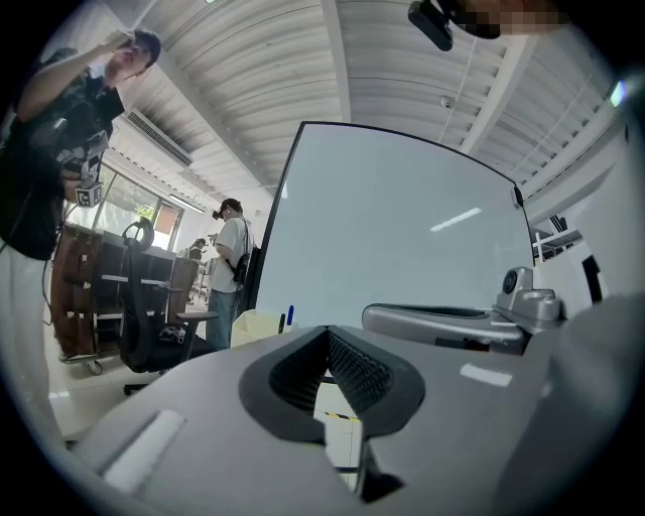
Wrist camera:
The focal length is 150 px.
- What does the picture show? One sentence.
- A wide-angle view from a gripper shows a large whiteboard-like panel in a bright room, with people standing on the left near an office chair.
- Next: pixel (x=432, y=170) or pixel (x=406, y=291), which is closer to the camera?
- pixel (x=406, y=291)
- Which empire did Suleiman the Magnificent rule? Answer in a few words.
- The Ottoman Empire
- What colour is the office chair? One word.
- Black
- Looking at this photo, what's the depth of the blue marker @ (x=289, y=315)?
- 12.6in
- Please report the distance between the lens and pixel (x=357, y=151).
- 18.4in
- Compute the depth of the point @ (x=259, y=326) in camera coordinates.
- 12.7in
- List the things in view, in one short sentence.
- There is a gripper, a large pale panel, a grey device, a pale yellow container, pens, an office chair, shelving and some people.
